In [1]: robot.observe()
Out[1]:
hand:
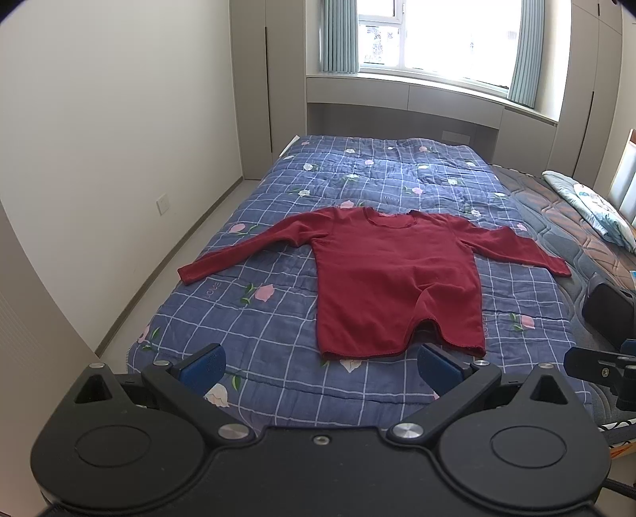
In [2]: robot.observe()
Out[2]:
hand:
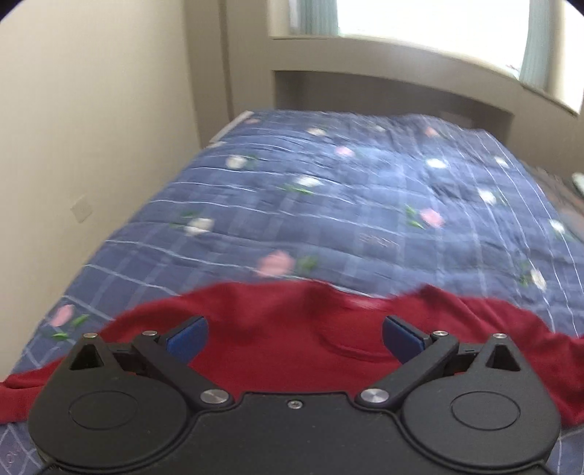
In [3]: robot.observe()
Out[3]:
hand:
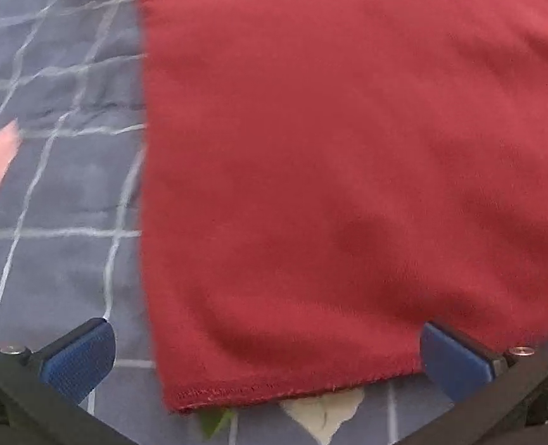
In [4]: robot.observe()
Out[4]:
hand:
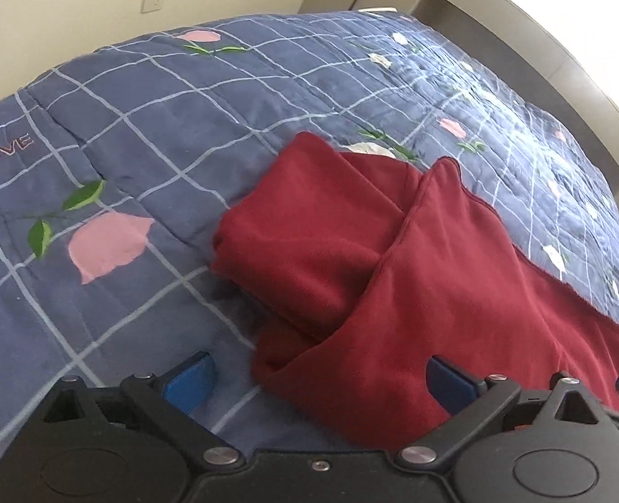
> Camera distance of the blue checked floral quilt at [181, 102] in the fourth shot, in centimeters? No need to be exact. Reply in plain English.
Roughly 23 centimetres from the viewpoint.
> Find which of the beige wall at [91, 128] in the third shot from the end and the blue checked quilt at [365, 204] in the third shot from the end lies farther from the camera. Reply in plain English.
I think the beige wall.
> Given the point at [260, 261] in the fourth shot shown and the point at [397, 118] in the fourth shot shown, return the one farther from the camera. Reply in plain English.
The point at [397, 118] in the fourth shot shown is further away.
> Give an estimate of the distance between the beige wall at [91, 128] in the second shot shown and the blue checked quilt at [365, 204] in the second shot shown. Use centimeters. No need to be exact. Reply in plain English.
Around 118 centimetres.
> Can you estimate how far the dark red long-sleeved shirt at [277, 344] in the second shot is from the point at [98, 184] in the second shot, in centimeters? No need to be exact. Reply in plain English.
Roughly 120 centimetres in a straight line.
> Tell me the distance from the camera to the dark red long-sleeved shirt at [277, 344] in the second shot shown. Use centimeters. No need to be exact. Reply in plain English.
I'd say 28 centimetres.
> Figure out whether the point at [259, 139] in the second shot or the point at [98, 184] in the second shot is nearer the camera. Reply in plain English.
The point at [259, 139] in the second shot is the nearer one.
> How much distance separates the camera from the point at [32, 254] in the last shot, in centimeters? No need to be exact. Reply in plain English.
Looks like 13 centimetres.
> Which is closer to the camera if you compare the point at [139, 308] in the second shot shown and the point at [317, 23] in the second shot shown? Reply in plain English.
The point at [139, 308] in the second shot shown sits closer.
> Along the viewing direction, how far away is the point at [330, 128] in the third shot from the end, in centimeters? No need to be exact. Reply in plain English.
Close to 77 centimetres.
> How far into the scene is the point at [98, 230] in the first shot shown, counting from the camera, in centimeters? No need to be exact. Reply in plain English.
Looks like 101 centimetres.
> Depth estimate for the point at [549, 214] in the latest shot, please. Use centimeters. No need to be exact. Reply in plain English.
Roughly 44 centimetres from the viewpoint.
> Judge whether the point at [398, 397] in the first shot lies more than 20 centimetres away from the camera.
Yes
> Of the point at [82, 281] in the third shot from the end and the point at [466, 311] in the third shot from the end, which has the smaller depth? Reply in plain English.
Going with the point at [466, 311] in the third shot from the end.
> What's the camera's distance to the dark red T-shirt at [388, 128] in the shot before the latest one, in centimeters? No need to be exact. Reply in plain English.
Maybe 24 centimetres.
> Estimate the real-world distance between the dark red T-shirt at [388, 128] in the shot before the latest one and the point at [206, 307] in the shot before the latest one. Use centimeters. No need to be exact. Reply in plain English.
approx 13 centimetres
